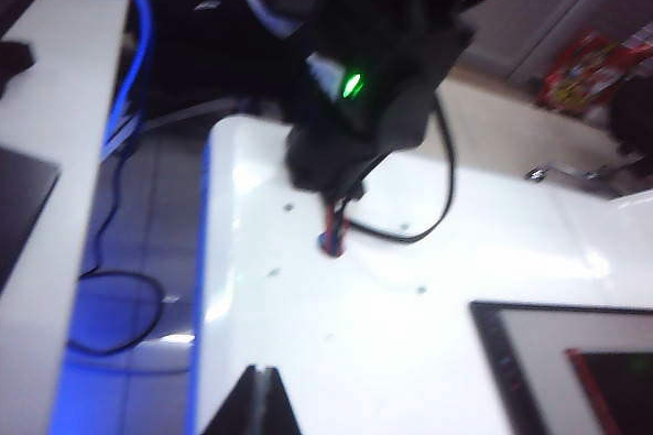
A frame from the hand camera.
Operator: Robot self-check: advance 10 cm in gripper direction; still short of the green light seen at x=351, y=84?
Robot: Yes.
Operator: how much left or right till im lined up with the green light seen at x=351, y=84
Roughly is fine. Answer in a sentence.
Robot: Centering the tool tip on the green light seen at x=351, y=84 calls for a sideways translation of 3 cm to the right.
